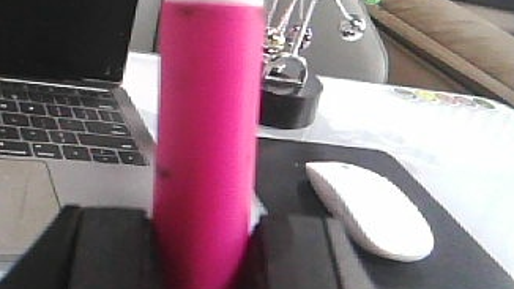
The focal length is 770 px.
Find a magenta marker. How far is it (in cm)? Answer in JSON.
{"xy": [212, 10], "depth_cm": 10.0}
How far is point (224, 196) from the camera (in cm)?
10.6
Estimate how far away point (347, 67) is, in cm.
87.6
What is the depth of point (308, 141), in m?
0.65
